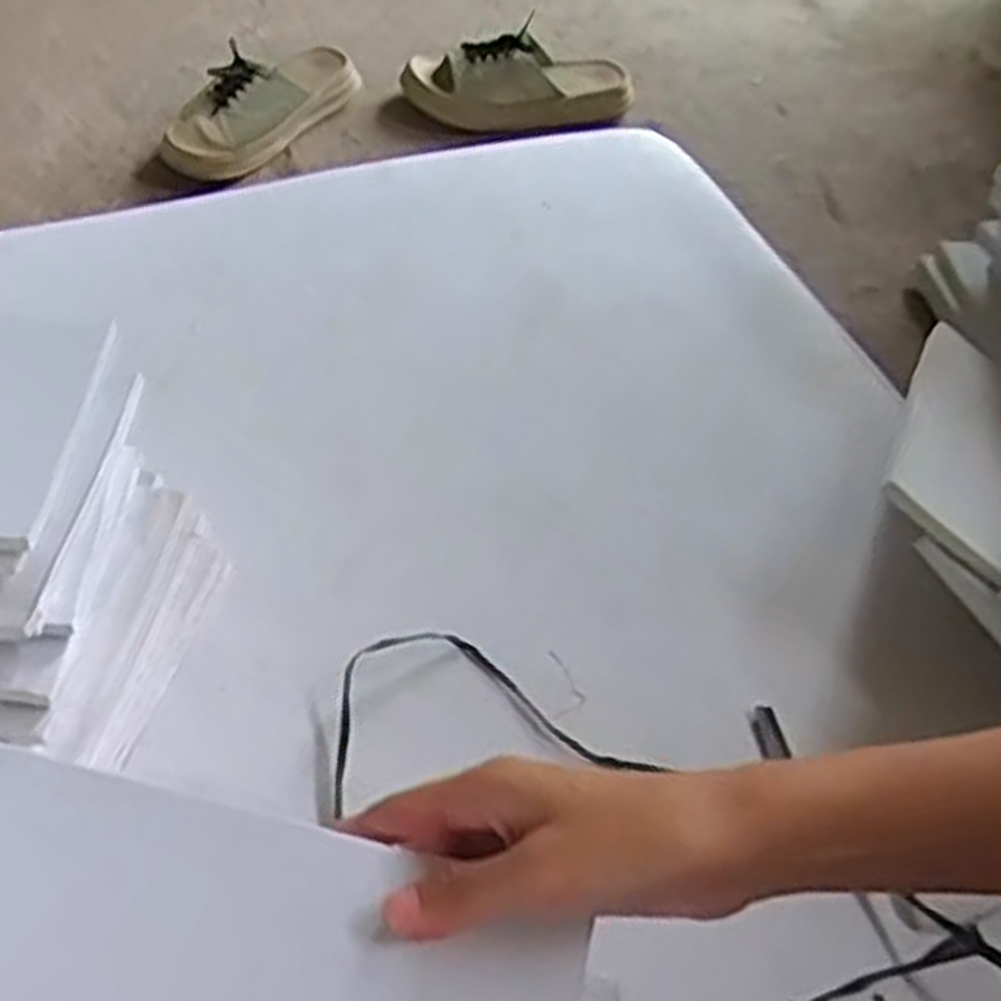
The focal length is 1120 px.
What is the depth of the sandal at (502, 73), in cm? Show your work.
Edge pixels: (403, 93), (625, 69)
Physical size ≈ 23.5 cm
Size in pixels = √((625 − 403)² + (93 − 69)²) = 223 px
Distance = focal length × physical size ÷ size in pixels = 1120 × 23.5 ÷ 223 = 118.0 cm
